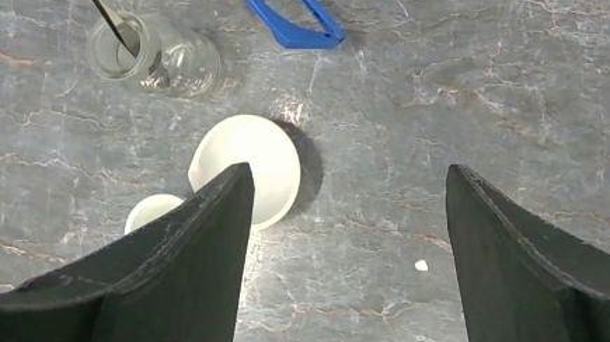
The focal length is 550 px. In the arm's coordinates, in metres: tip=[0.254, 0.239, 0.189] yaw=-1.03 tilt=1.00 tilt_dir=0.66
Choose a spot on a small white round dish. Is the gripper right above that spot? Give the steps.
Small white round dish: pixel (244, 138)
Spot straight below the gripper: (404, 174)
Error right in the image ≈ -0.090 m
Error up in the image ≈ 0.021 m
Image right, in the arm's axes = (cos(yaw), sin(yaw)) = (cos(-1.03), sin(-1.03)) = (0.515, -0.857)
Image up, in the arm's axes = (-sin(yaw), cos(yaw)) = (0.857, 0.515)
Move = error right × image right + error up × image up = -0.090 × (0.515, -0.857) + 0.021 × (0.857, 0.515) = (-0.028, 0.088) m
Goal = tip + move = (0.254, 0.239) + (-0.028, 0.088) = (0.226, 0.327) m
Distance to move = √((-0.028)² + 0.088²) = 0.092 m
Lined up (within 0.02 m)? 0.092 ≥ 0.02, so no
